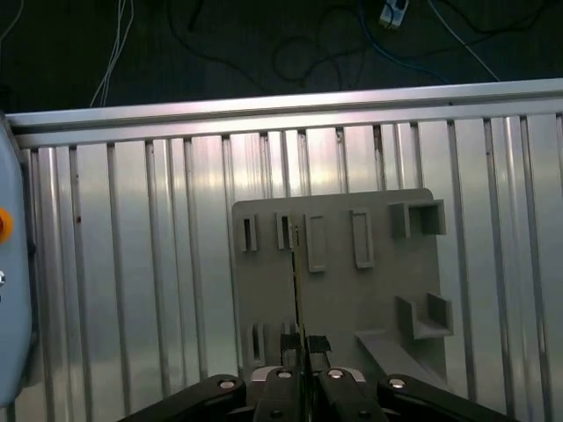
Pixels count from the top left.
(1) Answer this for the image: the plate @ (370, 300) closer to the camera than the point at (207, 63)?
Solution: yes
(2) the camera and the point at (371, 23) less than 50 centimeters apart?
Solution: no
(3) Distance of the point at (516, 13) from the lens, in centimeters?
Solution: The point at (516, 13) sits about 122.2 centimeters away.
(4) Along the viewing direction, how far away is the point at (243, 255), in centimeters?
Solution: Roughly 35.2 centimeters from the viewpoint.
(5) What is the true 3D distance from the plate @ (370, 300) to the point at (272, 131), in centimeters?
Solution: Looks like 20.1 centimeters.
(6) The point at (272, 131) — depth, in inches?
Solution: 14.3 inches, roughly.
